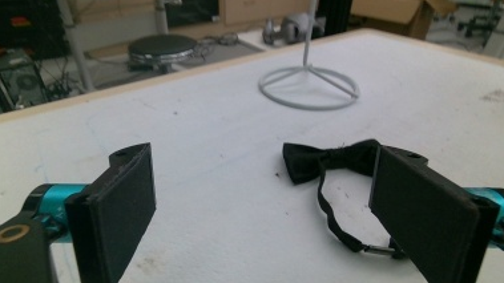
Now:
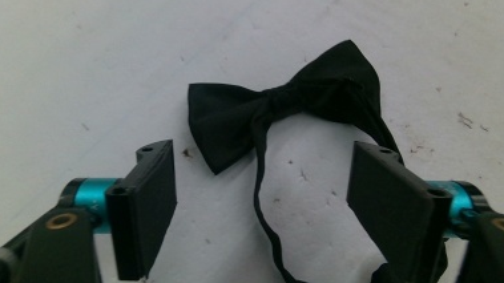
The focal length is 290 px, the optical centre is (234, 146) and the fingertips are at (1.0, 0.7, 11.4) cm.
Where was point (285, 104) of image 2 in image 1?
[337, 157]
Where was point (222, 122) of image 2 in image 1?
[302, 158]
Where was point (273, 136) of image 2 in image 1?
[329, 175]
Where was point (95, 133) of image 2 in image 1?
[226, 159]
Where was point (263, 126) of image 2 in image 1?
[324, 165]
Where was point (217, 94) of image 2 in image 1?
[300, 148]
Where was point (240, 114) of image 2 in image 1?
[311, 157]
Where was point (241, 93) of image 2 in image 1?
[313, 149]
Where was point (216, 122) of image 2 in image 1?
[297, 158]
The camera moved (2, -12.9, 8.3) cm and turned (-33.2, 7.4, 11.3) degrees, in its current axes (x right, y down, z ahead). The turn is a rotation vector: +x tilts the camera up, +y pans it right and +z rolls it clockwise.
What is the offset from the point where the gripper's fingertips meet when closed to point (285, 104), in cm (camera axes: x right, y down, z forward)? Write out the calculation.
In image 1: (337, 157)
Lens distortion: small
With the camera's turn undone = (337, 157) rotated by (33.2, -7.4, -11.3) degrees = (292, -46)
Shift in y = -46 - 104 = -150 px
Pixels from centre = -46 - 146 = -192 px
Depth = (focal length · move down - pixels from centre · move ahead) / shift = (290 · (-12.9) - (-192) · 8.3) / (-150) = (-3741 - (-1593.6)) / (-150) = -2147.4 / (-150) = 14.3 cm
Right of the camera = (x - centre x) · depth / focal length = (285 - 234) · 14.3 / 290 = 2.5 cm
Down from the camera = (y - centre y) · depth / focal length = (104 - 146) · 14.3 / 290 = -2.1 cm
Offset = (right, down, depth) - fingertips = (2.5, -2.1, 14.3) - (1.0, 0.7, 11.4) = (1.5, -2.8, 2.9) cm
Would closing now pinch that exact spot? no
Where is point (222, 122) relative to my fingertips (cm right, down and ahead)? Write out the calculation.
In image 1: (302, 158)
Lens distortion: small
With the camera's turn undone = (302, 158) rotated by (33.2, -7.4, -11.3) degrees = (253, -37)
Shift in y = -37 - 122 = -159 px
Pixels from centre = -37 - 146 = -183 px
Depth = (focal length · move down - pixels from centre · move ahead) / shift = (290 · (-12.9) - (-183) · 8.3) / (-159) = (-3741 - (-1518.9)) / (-159) = -2222.1 / (-159) = 14.0 cm
Right of the camera = (x - centre x) · depth / focal length = (222 - 234) · 14.0 / 290 = -0.6 cm
Down from the camera = (y - centre y) · depth / focal length = (122 - 146) · 14.0 / 290 = -1.2 cm
Offset = (right, down, depth) - fingertips = (-0.6, -1.2, 14.0) - (1.0, 0.7, 11.4) = (-1.6, -1.9, 2.6) cm
Would closing now pinch that exact spot? no
